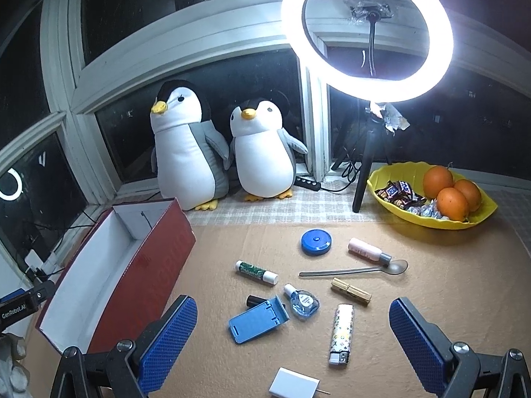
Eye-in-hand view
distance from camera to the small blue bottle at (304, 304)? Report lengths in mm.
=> 281 mm.
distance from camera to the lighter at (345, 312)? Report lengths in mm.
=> 272 mm.
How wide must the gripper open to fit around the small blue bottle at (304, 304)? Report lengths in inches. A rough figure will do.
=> 1 in.
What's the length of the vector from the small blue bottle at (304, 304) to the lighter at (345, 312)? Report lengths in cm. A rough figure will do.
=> 5 cm.
